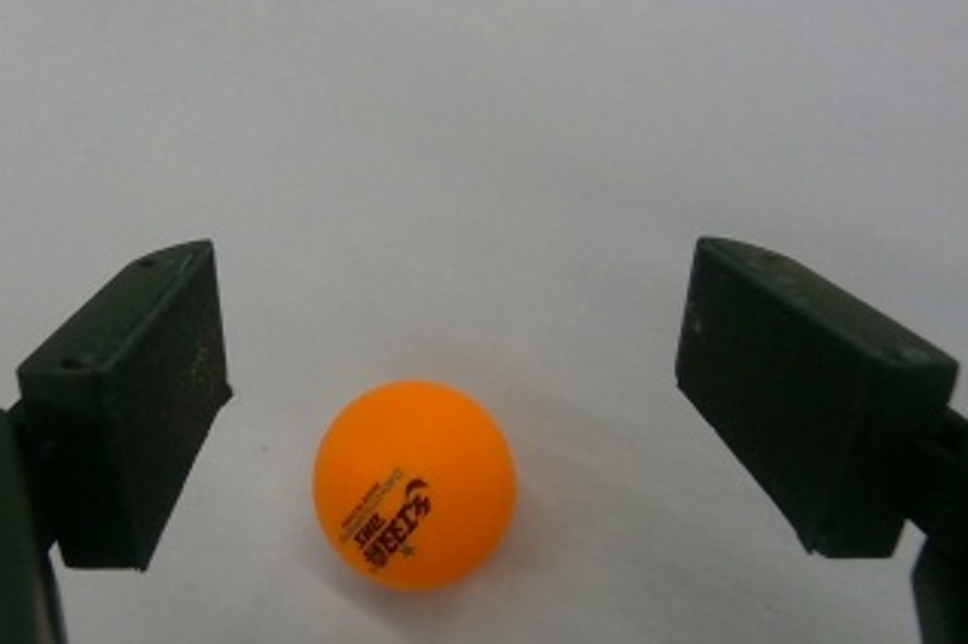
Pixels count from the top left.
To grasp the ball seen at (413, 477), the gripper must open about 4 cm.
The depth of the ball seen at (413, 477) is 11 cm.
